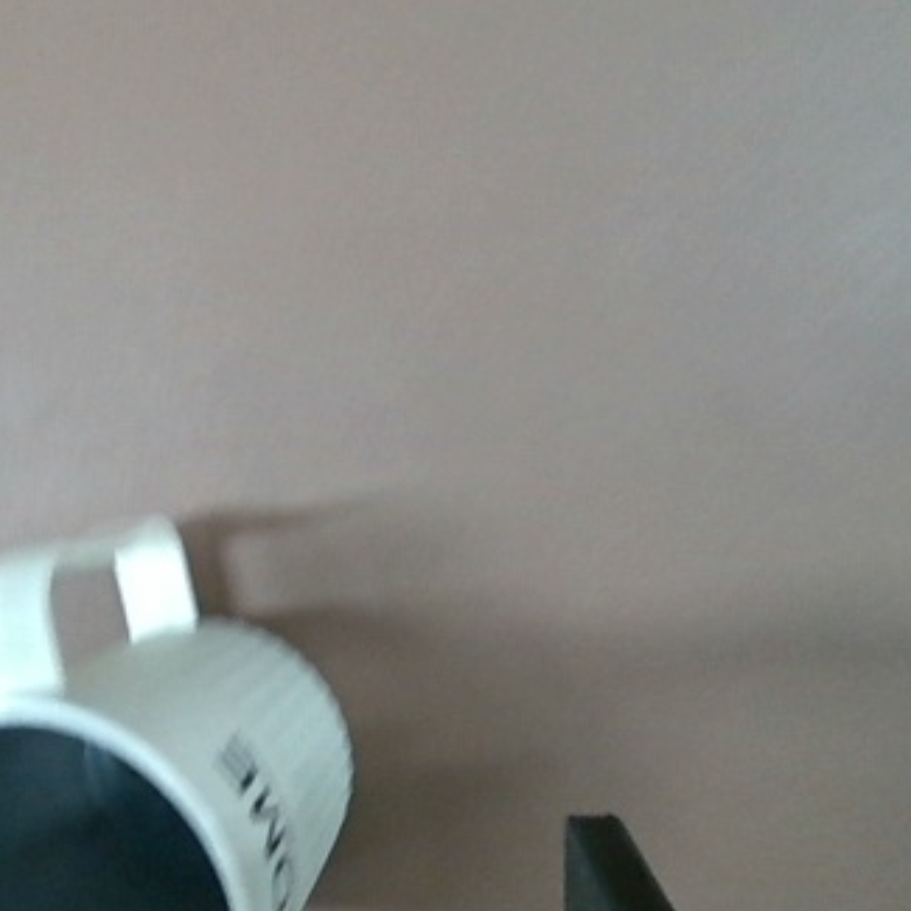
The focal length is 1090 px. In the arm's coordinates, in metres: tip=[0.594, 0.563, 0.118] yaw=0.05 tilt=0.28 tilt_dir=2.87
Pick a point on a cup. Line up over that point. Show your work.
Cup: at (110, 873)
Going straight down, the gripper lands at: (404, 657)
Gap right in the picture ~ -0.061 m
Gap up in the picture ~ -0.044 m
Picture right, in the arm's axes = (cos(yaw), sin(yaw)) = (cos(0.05), sin(0.05)) = (0.999, 0.050)
Picture up, in the arm's axes = (-sin(yaw), cos(yaw)) = (-0.050, 0.999)
Move = gap right * picture right + gap up * picture up = -0.061 * (0.999, 0.050) + (-0.044) * (-0.050, 0.999) = (-0.059, -0.047) m
Target = tip + move = (0.594, 0.563) + (-0.059, -0.047) = (0.535, 0.516) m
Distance to move = sqrt((-0.059)**2 + (-0.047)**2) = 0.075 m
Lined up already (within 0.02 m)? 0.075 >= 0.02, so no
